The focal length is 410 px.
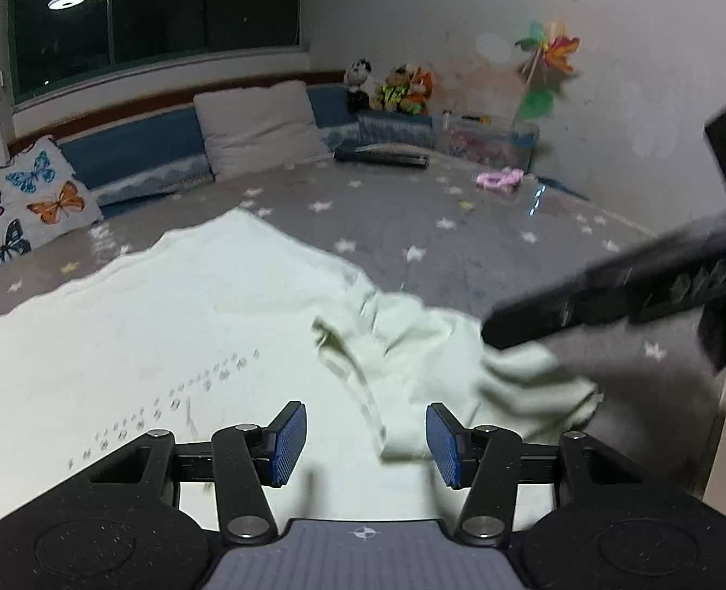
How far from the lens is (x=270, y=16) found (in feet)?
7.824

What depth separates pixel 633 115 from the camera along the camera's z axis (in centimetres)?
119.5

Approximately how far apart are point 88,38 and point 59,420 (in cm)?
270.5

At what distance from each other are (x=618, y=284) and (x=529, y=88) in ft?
5.418

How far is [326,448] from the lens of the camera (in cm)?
19.8

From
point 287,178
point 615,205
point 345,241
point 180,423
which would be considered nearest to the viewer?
point 180,423

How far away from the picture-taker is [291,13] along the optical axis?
8.075ft

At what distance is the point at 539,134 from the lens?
5.173 feet

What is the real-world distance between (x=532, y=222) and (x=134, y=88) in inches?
96.83

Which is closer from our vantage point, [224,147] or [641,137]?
[641,137]

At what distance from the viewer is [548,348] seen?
266 millimetres

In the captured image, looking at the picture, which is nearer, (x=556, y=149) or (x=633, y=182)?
(x=633, y=182)

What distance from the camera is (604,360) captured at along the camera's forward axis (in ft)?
0.829

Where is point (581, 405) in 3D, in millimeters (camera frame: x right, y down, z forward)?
(124, 62, 199)

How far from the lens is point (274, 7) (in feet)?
7.743

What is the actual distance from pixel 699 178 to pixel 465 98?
1.174 metres

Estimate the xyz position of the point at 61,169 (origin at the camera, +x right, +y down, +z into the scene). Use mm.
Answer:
(-1217, -522, 1238)

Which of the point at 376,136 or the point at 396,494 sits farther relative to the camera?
the point at 376,136

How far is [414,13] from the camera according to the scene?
1.791 m

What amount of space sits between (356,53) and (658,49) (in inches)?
70.82

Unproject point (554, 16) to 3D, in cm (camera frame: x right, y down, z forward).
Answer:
(79.1, -118.0, 125.0)

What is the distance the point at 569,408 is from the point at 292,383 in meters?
0.163

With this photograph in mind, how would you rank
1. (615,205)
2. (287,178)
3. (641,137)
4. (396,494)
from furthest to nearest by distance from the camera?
(615,205) → (641,137) → (287,178) → (396,494)
